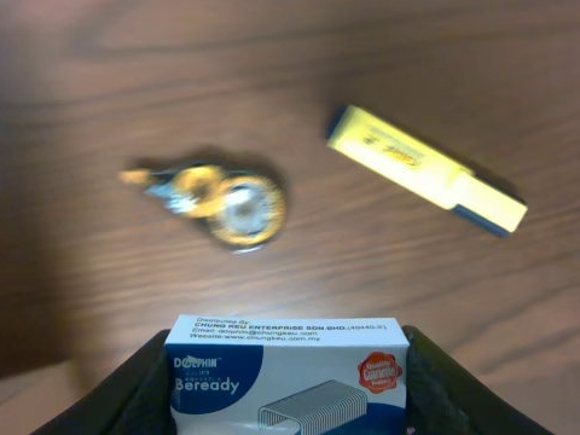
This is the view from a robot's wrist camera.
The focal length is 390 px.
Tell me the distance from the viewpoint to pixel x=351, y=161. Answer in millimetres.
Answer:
231mm
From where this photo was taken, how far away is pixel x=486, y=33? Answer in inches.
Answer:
8.8in
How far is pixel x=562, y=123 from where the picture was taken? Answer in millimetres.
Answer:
222mm
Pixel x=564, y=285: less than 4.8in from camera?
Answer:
Nope
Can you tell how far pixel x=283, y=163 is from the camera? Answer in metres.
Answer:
0.235m
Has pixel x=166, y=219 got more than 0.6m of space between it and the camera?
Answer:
Nope
